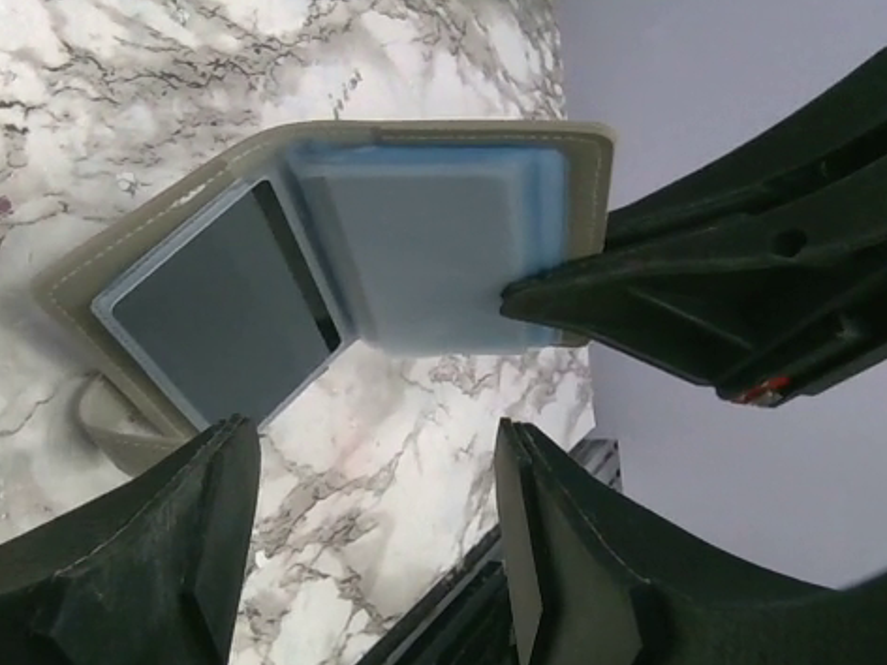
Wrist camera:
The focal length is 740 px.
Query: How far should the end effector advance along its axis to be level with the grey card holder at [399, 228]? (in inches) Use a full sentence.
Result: The forward offset of the grey card holder at [399, 228] from the gripper's fingertips along the tool axis is 3.0 in.
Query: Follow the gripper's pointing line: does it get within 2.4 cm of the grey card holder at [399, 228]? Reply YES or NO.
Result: YES
